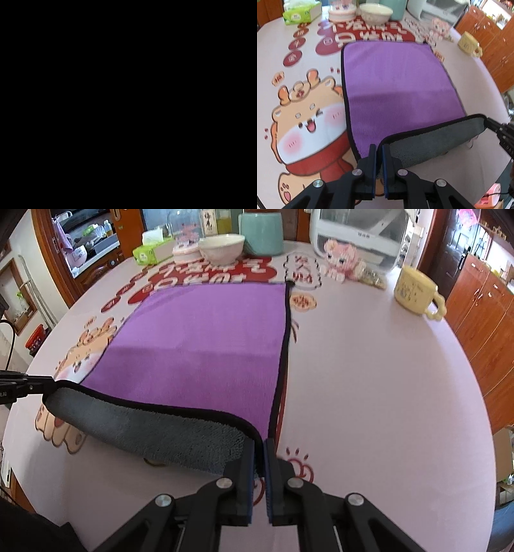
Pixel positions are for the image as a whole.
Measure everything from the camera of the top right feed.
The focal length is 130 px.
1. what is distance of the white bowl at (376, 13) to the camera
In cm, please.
About 30.9 centimeters
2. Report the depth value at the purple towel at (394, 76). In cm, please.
About 27.2 centimeters
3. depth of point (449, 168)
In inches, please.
About 8.4 inches
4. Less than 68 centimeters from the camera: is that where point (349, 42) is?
Yes
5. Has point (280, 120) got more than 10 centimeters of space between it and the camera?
Yes
